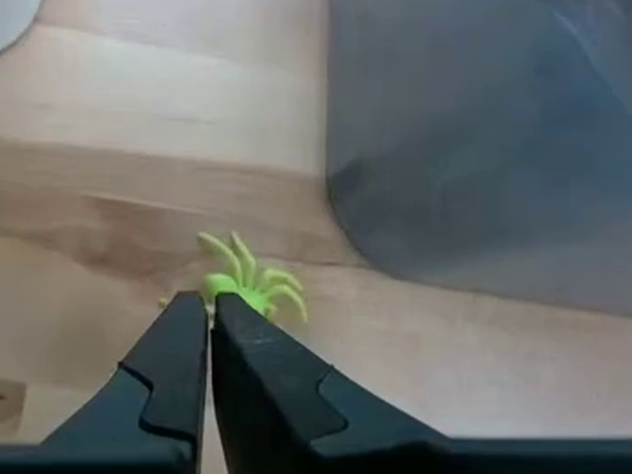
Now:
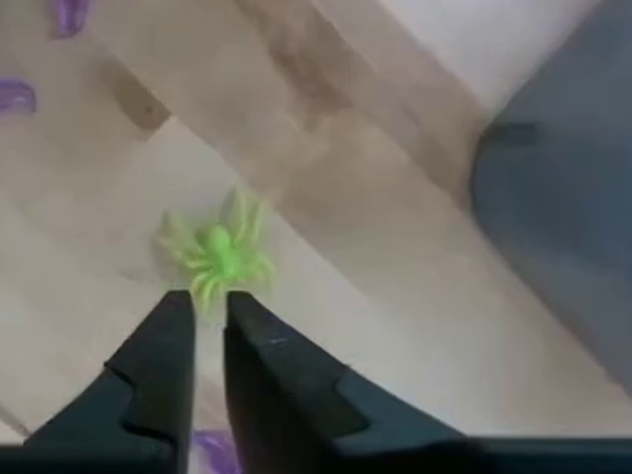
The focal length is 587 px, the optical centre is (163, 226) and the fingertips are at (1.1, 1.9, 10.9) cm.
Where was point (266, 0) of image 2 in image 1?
[45, 221]
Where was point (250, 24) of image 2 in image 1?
[45, 248]
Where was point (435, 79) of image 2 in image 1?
[250, 181]
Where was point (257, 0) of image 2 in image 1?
[36, 226]
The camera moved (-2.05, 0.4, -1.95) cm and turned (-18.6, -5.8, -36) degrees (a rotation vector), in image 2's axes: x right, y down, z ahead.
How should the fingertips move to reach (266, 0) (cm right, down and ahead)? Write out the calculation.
Same point in image 1: (45, 221)
Lens distortion: small
Without the rotation = (45, 221) rotated by (18.6, 5.8, 36) degrees = (184, -19)
Shift in x = 184 - 266 = -82 px
Pixels from centre = 184 - 163 = 21 px
Depth = (focal length × move right - pixels from centre × move ahead) / shift = (587 × (-2.05) - 21 × (-1.95)) / (-82) = (-1203.35 - (-40.95)) / (-82) = -1162.4 / (-82) = 14.2 cm
Right of the camera = (x - centre x) × depth / focal length = (266 - 163) × 14.2 / 587 = 2.5 cm
Down from the camera = (y - centre y) × depth / focal length = (0 - 226) × 14.2 / 587 = -5.5 cm
Offset = (right, down, depth) - fingertips = (2.5, -5.5, 14.2) - (1.1, 1.9, 10.9) = (1.4, -7.4, 3.3) cm
Between the fingers? no
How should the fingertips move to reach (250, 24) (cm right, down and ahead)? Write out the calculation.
Same point in image 1: (45, 248)
Lens distortion: small
Without the rotation = (45, 248) rotated by (18.6, 5.8, 36) degrees = (168, 6)
Shift in x = 168 - 250 = -82 px
Pixels from centre = 168 - 163 = 5 px
Depth = (focal length × move right - pixels from centre × move ahead) / shift = (587 × (-2.05) - 5 × (-1.95)) / (-82) = (-1203.35 - (-9.75)) / (-82) = -1193.6 / (-82) = 14.6 cm
Right of the camera = (x - centre x) × depth / focal length = (250 - 163) × 14.6 / 587 = 2.2 cm
Down from the camera = (y - centre y) × depth / focal length = (24 - 226) × 14.6 / 587 = -5.0 cm
Offset = (right, down, depth) - fingertips = (2.2, -5.0, 14.6) - (1.1, 1.9, 10.9) = (1.1, -6.9, 3.7) cm
Between the fingers? no
